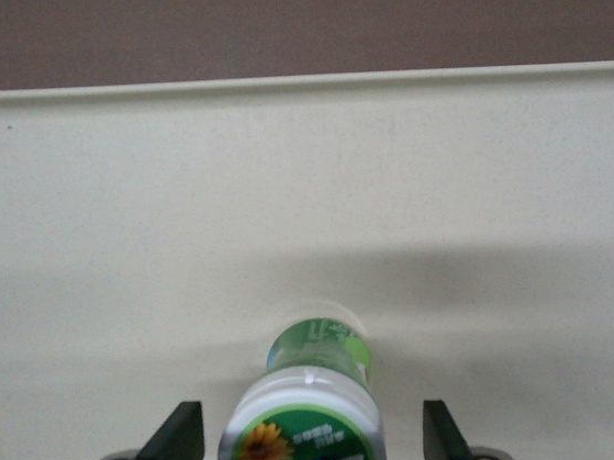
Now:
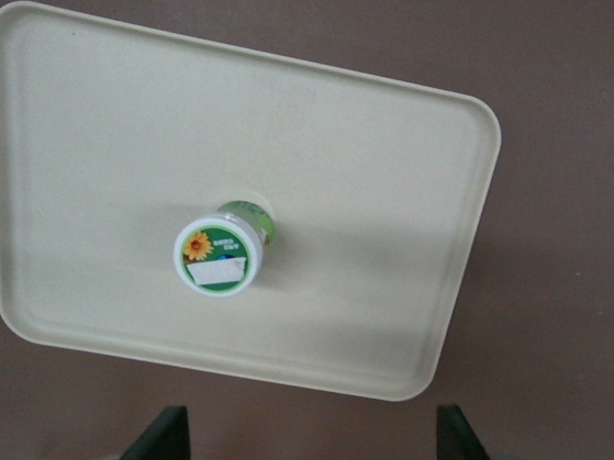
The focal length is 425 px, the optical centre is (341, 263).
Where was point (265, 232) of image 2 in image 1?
[362, 366]
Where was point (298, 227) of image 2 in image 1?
[407, 340]
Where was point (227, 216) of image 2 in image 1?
[309, 378]
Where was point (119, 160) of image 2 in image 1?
[108, 299]
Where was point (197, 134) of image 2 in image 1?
[219, 231]
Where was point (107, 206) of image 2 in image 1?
[103, 373]
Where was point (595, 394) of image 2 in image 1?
out of view
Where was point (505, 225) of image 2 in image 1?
out of view
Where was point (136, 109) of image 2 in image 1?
[120, 215]
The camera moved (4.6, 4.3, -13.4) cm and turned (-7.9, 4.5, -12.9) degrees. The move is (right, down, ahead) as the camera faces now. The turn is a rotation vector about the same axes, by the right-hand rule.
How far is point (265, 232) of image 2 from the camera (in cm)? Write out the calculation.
In image 1: (362, 366)
Lens distortion: small
Without the rotation = (362, 366) rotated by (7.9, -4.5, 12.9) degrees = (312, 304)
Disparity in y = 304 - 232 = 72 px
Pixels from centre = 304 - 263 = 41 px
Depth = (focal length * move down - pixels from centre * move ahead) / disparity = (425 * 4.3 - 41 * (-13.4)) / 72 = (1827.5 - (-549.4)) / 72 = 2376.9 / 72 = 33.0 cm
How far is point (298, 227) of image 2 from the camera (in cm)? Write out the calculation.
In image 1: (407, 340)
Lens distortion: small
Without the rotation = (407, 340) rotated by (7.9, -4.5, 12.9) degrees = (361, 289)
Disparity in x = 361 - 298 = 63 px
Pixels from centre = 361 - 341 = 20 px
Depth = (focal length * move right - pixels from centre * move ahead) / disparity = (425 * 4.6 - 20 * (-13.4)) / 63 = (1955 - (-268)) / 63 = 2223 / 63 = 35.3 cm
